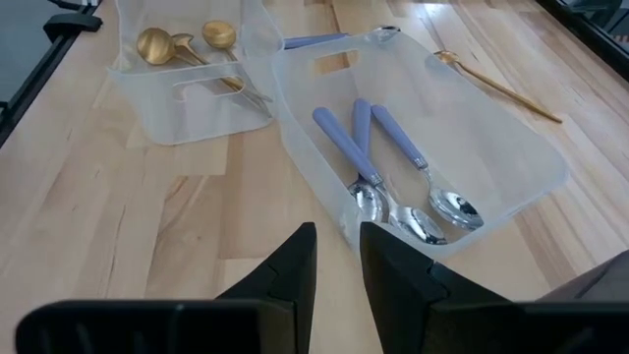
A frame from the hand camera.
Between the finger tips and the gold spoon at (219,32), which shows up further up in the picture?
the gold spoon at (219,32)
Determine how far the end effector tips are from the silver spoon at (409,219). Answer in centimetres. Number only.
15.9
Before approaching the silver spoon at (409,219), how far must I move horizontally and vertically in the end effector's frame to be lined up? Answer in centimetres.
6.5 right, 6.4 down
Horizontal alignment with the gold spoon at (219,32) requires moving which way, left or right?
left
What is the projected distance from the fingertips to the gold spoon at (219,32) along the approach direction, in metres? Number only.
0.330
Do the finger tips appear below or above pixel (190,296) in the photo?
above
